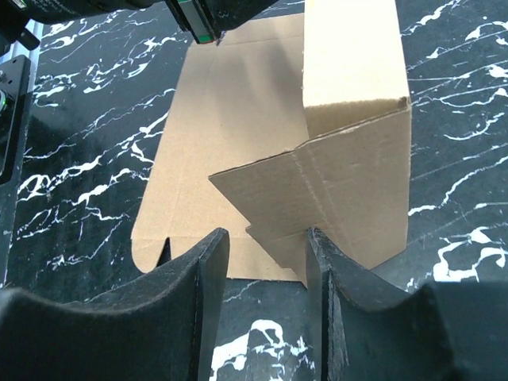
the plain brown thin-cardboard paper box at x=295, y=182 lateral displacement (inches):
right: 0.5
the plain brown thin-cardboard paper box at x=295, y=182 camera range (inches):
4.7
